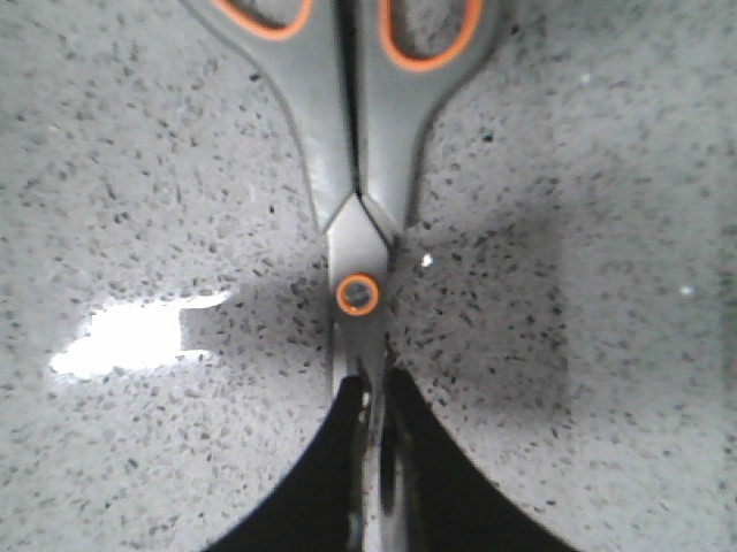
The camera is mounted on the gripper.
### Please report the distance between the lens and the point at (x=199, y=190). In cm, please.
Its depth is about 14.4 cm.

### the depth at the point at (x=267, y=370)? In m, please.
Estimated at 0.151 m.

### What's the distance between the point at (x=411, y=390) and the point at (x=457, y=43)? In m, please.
Just about 0.082 m.

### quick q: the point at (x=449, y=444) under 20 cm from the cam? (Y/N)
Y

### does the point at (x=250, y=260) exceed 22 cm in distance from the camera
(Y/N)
N

